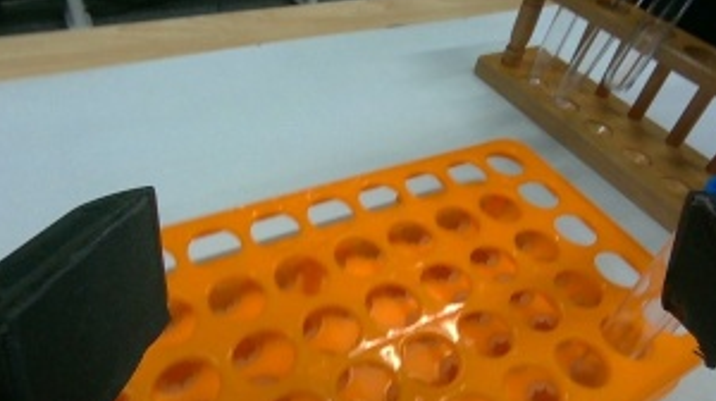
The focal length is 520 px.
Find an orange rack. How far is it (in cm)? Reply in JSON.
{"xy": [380, 344], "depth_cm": 16.0}
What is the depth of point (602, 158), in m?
0.319
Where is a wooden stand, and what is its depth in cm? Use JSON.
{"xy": [640, 156], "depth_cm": 32.2}
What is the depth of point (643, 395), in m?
0.161
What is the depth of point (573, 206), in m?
0.221
